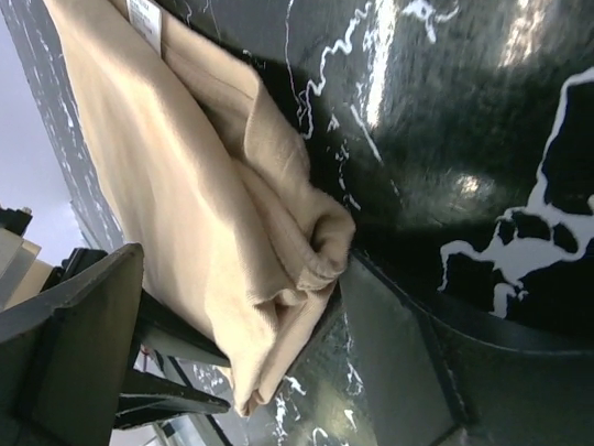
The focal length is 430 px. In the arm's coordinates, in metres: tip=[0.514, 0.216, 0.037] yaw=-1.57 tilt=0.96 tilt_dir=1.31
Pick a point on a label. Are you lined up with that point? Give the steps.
Label: pixel (145, 14)
Spot straight below the gripper: (241, 249)
Gap right in the picture ~ -0.108 m
Gap up in the picture ~ 0.051 m
Picture right, in the arm's axes = (cos(yaw), sin(yaw)) = (cos(-1.57), sin(-1.57)) = (0.001, -1.000)
Picture up, in the arm's axes = (-sin(yaw), cos(yaw)) = (1.000, 0.001)
Move = gap right * picture right + gap up * picture up = -0.108 * (0.001, -1.000) + 0.051 * (1.000, 0.001) = (0.051, 0.108) m
New position = tip + move = (0.514, 0.216) + (0.051, 0.108) = (0.565, 0.324) m
Length of the move = sqrt(0.051**2 + 0.108**2) = 0.119 m
Lined up (within 0.02 m)? 0.119 >= 0.02, so no
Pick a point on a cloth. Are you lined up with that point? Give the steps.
Cloth: pixel (199, 158)
Spot straight below the gripper: (241, 249)
Gap right in the picture ~ -0.032 m
Gap up in the picture ~ 0.019 m
Picture right, in the arm's axes = (cos(yaw), sin(yaw)) = (cos(-1.57), sin(-1.57)) = (0.001, -1.000)
Picture up, in the arm's axes = (-sin(yaw), cos(yaw)) = (1.000, 0.001)
Move = gap right * picture right + gap up * picture up = -0.032 * (0.001, -1.000) + 0.019 * (1.000, 0.001) = (0.019, 0.032) m
New position = tip + move = (0.514, 0.216) + (0.019, 0.032) = (0.533, 0.248) m
Length of the move = sqrt(0.019**2 + 0.032**2) = 0.037 m
Lined up (within 0.02 m)? 0.037 >= 0.02, so no
